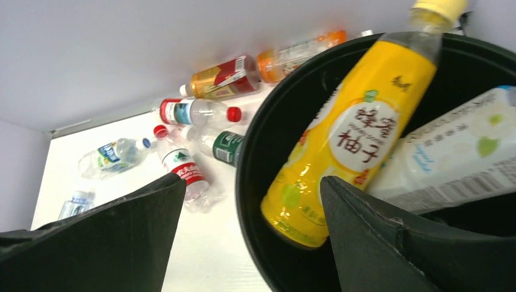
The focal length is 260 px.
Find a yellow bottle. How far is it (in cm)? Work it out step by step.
Location: (352, 134)
Edge pixels: (334, 91), (399, 135)
Apparent size = √((399 − 334)² + (135 − 91)²) = 78 px
Real size ≈ 5.8 cm
Distance = focal length × real size ÷ apparent size = 260 × 5.8 ÷ 78 = 19.3 cm
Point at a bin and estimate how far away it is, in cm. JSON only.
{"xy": [477, 65], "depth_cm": 19.4}
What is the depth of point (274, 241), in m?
0.23
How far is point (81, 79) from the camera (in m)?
0.61
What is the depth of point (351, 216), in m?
0.10
